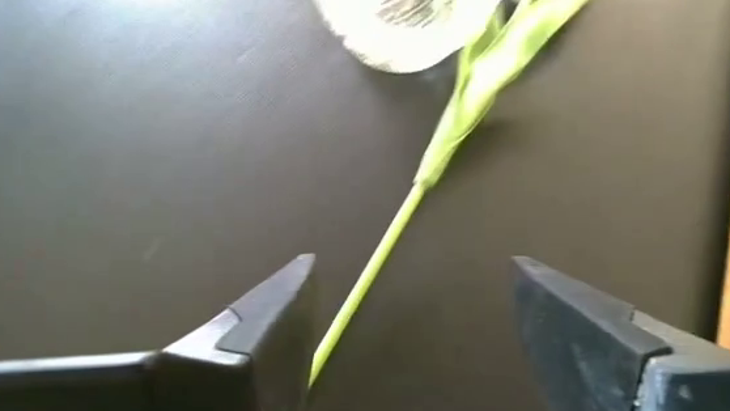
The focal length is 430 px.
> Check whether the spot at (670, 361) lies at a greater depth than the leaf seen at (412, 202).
no
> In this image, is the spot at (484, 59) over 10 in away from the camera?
no
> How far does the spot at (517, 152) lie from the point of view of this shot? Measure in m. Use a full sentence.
The z-distance from the camera to the spot at (517, 152) is 0.170 m.
